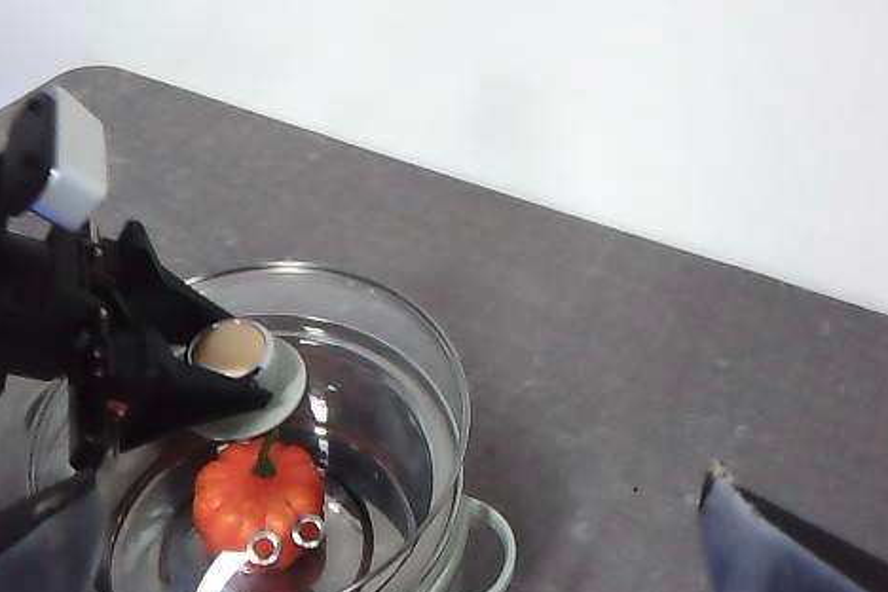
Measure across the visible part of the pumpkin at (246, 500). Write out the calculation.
Real size ~ 7.5 cm
Edges: (194, 500), (323, 500)
Size in the image = 323 - 194 = 129 px
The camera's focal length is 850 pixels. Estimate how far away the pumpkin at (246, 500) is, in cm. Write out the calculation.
Depth = focal length * real size / size in the image = 850 * 7.5 / 129 = 49.4 cm
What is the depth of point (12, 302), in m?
0.350
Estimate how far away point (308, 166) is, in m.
0.914
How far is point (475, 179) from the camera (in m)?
0.900
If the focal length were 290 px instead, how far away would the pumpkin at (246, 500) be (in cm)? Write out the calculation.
Depth = focal length * real size / size in the image = 290 * 7.5 / 129 = 16.9 cm
